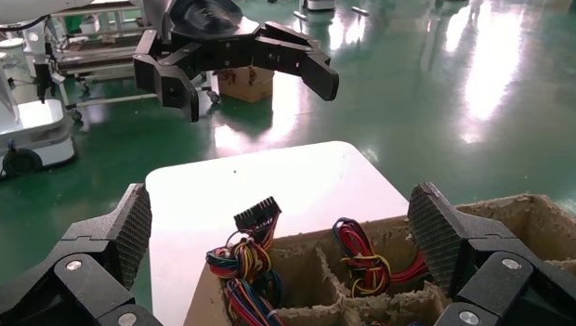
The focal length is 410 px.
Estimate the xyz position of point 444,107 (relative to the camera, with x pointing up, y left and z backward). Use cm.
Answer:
(39.6, -110.4, -300.5)

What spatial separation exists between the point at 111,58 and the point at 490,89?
9.476ft

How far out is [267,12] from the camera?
5.241 m

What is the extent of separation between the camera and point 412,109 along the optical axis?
9.743 ft

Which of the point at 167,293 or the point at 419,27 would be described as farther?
the point at 419,27

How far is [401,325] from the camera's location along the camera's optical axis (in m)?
0.392

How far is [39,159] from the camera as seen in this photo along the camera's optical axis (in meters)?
2.210

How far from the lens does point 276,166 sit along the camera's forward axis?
3.407ft

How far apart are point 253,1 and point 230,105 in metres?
3.457

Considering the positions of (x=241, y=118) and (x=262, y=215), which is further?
(x=241, y=118)

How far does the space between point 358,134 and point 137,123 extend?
1.483 metres

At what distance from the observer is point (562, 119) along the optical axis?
2.922 metres

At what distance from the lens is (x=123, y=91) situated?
10.363ft

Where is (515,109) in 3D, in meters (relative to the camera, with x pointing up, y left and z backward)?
(0.380, -1.597, -3.024)

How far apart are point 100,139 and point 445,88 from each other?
257.9cm

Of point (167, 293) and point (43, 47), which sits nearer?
point (167, 293)

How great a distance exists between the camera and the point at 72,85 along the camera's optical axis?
3.239 metres
